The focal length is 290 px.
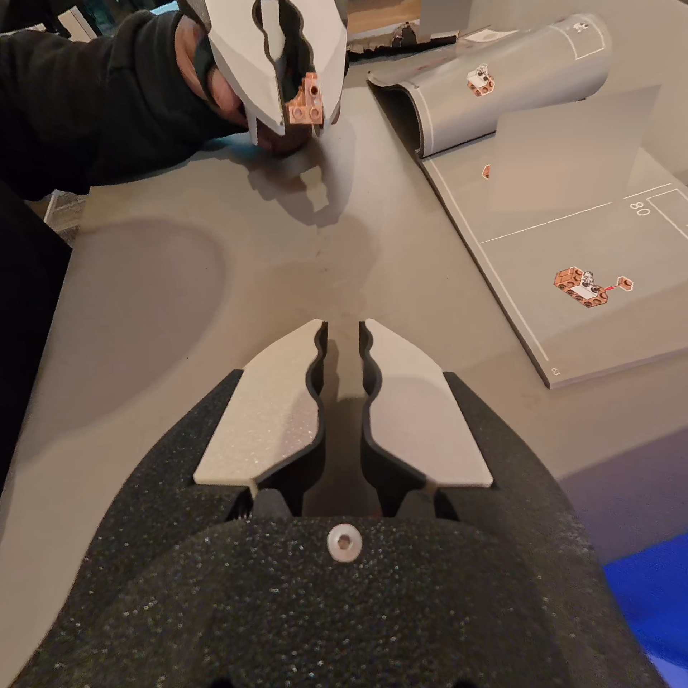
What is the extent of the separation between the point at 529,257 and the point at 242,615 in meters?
0.202

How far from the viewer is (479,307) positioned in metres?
0.168

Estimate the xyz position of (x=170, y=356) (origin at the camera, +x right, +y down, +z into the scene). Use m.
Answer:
(-0.118, 0.008, 0.197)

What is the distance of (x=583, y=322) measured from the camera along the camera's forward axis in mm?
151

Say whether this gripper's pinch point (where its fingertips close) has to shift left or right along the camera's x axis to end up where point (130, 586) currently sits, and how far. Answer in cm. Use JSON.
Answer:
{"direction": "left", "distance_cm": 3.2}

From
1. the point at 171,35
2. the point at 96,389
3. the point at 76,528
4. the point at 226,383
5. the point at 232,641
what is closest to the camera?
the point at 232,641

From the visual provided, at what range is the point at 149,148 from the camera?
27.7 centimetres

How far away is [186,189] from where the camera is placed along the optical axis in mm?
272

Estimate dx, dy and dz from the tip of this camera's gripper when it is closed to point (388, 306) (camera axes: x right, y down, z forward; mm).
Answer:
(28, -14, 36)

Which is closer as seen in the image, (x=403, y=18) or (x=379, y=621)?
(x=379, y=621)

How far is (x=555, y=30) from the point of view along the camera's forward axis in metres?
0.191

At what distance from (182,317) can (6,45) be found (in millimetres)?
316

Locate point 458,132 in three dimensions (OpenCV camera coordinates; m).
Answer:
(0.080, -0.148, 0.202)

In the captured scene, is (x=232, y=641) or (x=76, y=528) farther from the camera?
(x=76, y=528)

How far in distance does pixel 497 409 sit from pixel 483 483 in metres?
0.093

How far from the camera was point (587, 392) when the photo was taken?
5.48 inches

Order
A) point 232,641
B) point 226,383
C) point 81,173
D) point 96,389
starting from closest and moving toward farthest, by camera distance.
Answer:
point 232,641 → point 226,383 → point 96,389 → point 81,173

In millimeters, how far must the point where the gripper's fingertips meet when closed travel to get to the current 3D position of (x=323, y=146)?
202

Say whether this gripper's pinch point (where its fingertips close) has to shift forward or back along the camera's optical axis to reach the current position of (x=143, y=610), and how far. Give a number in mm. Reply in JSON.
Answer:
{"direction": "back", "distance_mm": 102}

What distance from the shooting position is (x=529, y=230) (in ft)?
0.588

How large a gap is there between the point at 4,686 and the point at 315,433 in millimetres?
216

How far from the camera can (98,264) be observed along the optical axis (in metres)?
0.252

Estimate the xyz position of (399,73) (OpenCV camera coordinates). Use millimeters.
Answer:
(51, -249, 266)

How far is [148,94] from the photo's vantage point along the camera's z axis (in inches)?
9.75

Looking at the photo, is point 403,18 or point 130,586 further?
point 403,18

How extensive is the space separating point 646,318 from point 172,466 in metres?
0.212
